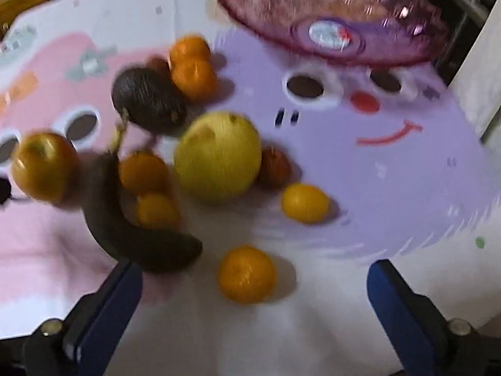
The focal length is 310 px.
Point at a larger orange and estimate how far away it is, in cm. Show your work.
Location: (246, 276)
Edges: (221, 262), (273, 289)
Size in pixels = √((273 - 221)² + (289 - 262)²) = 59 px
True size ≈ 4.0 cm
Depth = focal length × true size / size in pixels = 310 × 4.0 / 59 = 21.0 cm
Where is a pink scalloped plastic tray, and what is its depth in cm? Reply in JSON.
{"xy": [339, 8], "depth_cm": 38.3}
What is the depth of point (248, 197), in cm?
25.7
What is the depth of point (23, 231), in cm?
23.6
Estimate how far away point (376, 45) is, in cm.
34.7
